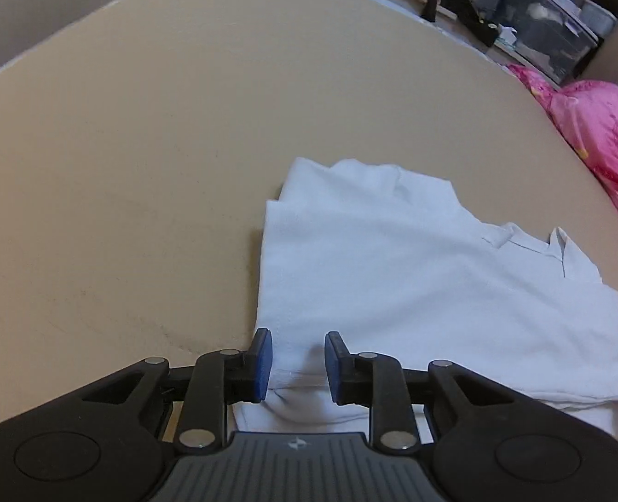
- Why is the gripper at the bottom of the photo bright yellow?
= The gripper isn't yellow; it is black or dark grey.
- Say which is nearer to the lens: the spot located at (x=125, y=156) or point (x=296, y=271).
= point (x=296, y=271)
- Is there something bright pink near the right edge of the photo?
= Yes, a bright pink fabric item is at the upper right.
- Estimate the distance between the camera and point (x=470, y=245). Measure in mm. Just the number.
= 251
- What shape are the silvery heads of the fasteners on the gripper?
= They are round.
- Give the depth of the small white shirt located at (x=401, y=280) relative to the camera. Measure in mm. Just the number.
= 203
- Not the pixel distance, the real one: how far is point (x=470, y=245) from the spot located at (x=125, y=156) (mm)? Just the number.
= 276
